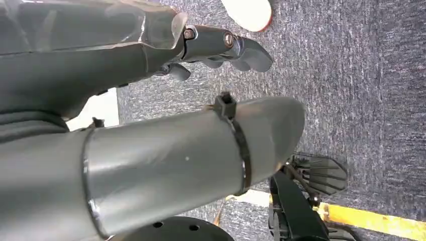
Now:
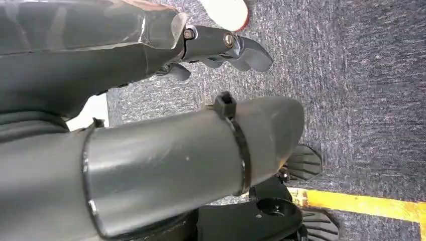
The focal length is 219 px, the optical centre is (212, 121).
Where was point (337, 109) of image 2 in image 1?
[368, 121]
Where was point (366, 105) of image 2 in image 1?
[403, 120]
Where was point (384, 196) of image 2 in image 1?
[418, 218]
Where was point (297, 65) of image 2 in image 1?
[324, 72]
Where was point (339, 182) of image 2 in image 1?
[366, 199]
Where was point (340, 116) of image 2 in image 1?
[371, 130]
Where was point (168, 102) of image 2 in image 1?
[180, 102]
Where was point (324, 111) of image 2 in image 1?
[353, 123]
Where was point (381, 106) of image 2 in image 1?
[420, 122]
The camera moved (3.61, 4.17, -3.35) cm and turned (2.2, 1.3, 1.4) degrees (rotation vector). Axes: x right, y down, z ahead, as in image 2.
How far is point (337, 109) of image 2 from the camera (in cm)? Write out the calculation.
Match in image 1: (368, 121)
Lens distortion: small
With the camera's turn undone = (368, 121) rotated by (-2.2, -1.3, -1.4) degrees = (361, 126)
Disparity in x = 361 - 337 = 24 px
Pixels from centre = 361 - 212 = 149 px
Depth = (focal length · move right - pixels from centre · move ahead) / disparity = (219 · 3.61 - 149 · (-3.35)) / 24 = (790.59 - (-499.15)) / 24 = 1289.74 / 24 = 53.7 cm
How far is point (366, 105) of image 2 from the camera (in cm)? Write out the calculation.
Match in image 1: (403, 120)
Lens distortion: small
With the camera's turn undone = (403, 120) rotated by (-2.2, -1.3, -1.4) degrees = (394, 124)
Disparity in x = 394 - 366 = 28 px
Pixels from centre = 394 - 212 = 182 px
Depth = (focal length · move right - pixels from centre · move ahead) / disparity = (219 · 3.61 - 182 · (-3.35)) / 28 = (790.59 - (-609.7)) / 28 = 1400.29 / 28 = 50.0 cm
